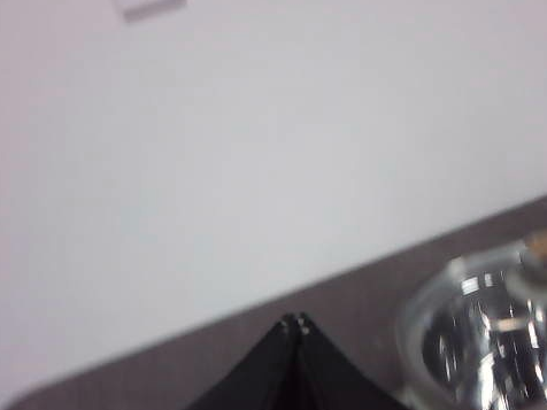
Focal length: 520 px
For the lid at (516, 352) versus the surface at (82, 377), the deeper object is the surface at (82, 377).
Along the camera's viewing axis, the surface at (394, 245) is 888 mm out.
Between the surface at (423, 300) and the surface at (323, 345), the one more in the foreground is the surface at (323, 345).
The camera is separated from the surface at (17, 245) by 762 mm.
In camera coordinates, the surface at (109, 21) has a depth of 710 mm.
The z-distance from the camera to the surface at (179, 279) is 826 mm.
